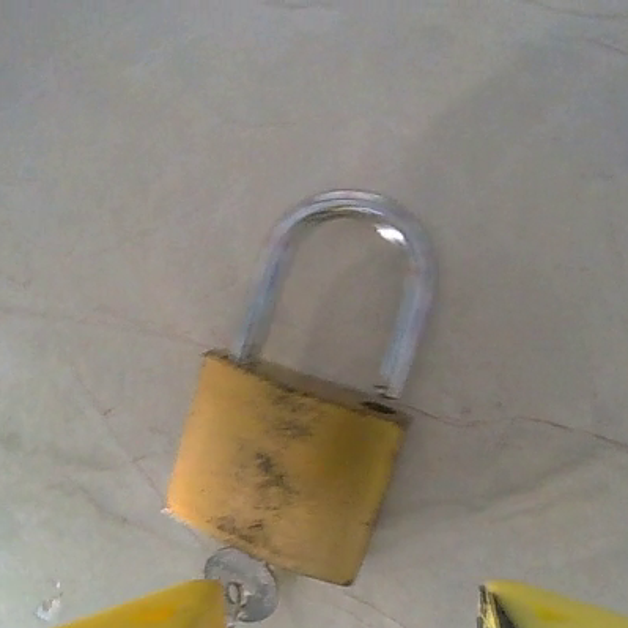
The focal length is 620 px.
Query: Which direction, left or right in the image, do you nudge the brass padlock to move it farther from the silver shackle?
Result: left
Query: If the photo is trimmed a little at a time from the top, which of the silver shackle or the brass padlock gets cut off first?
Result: the silver shackle
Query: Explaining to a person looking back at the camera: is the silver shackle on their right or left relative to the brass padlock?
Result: left
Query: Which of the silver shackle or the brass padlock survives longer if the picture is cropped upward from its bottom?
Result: the silver shackle
